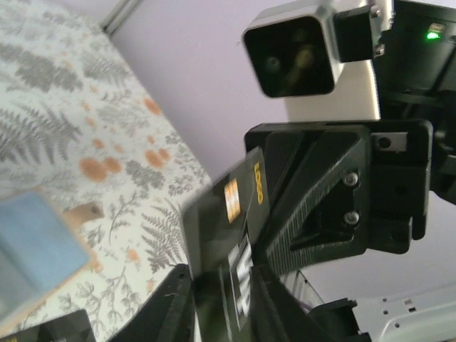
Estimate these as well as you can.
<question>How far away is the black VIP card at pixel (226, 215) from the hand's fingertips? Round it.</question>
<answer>0.02 meters</answer>
